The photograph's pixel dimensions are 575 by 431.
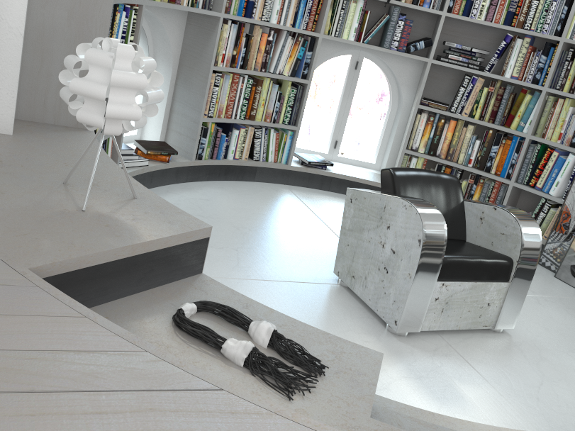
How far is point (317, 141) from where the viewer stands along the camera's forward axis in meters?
32.3

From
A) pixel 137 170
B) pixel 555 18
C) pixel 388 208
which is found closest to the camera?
pixel 388 208

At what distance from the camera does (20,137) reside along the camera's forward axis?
2502mm

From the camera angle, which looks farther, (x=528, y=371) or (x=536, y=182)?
(x=536, y=182)

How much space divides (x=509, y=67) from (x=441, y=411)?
3.27m

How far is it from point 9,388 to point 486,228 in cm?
295

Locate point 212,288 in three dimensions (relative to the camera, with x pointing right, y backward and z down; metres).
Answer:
(-0.25, -2.05, 0.24)

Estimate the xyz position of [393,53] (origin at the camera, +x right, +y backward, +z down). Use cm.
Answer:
(86, -512, -132)

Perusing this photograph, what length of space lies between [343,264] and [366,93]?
29416 mm

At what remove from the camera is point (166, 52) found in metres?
4.63

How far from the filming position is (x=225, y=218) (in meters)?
4.23

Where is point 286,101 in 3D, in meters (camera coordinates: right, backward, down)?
(-0.01, -5.12, -0.93)

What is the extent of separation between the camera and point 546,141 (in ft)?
16.1

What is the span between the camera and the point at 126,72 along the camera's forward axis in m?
1.84

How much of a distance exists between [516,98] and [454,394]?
127 inches

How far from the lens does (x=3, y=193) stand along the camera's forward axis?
1.93 m

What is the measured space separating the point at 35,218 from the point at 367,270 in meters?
2.00

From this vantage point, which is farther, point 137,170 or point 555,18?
point 555,18

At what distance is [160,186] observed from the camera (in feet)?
14.9

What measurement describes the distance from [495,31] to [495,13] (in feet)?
1.00

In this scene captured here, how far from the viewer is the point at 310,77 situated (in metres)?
5.06

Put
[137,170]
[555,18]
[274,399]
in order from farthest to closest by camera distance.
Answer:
[555,18] → [137,170] → [274,399]

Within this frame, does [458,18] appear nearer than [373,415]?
No
